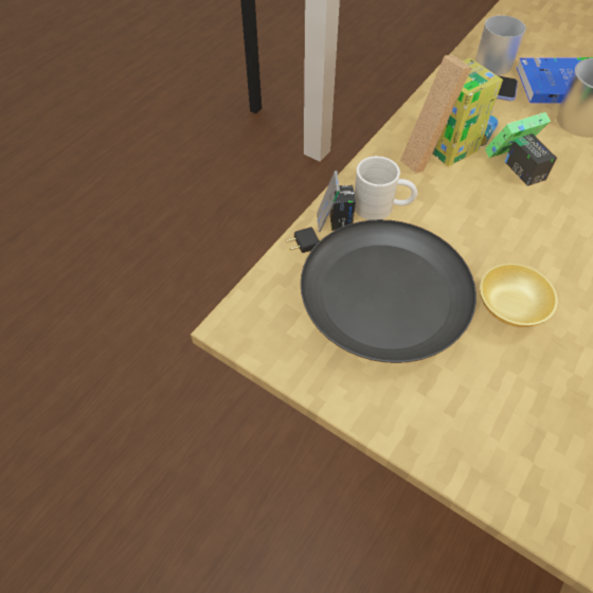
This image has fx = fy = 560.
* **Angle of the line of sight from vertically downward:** 35 degrees
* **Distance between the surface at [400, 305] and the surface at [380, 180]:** 26 centimeters
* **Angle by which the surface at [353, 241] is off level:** 25 degrees
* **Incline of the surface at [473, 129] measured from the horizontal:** 90 degrees
